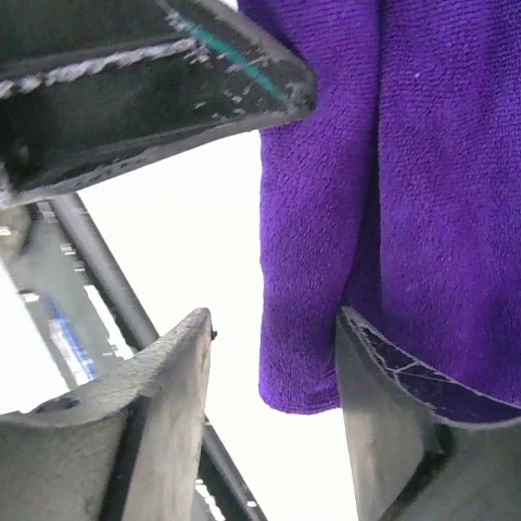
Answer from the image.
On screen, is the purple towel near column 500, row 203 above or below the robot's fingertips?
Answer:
above
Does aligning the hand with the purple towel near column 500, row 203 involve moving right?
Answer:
yes
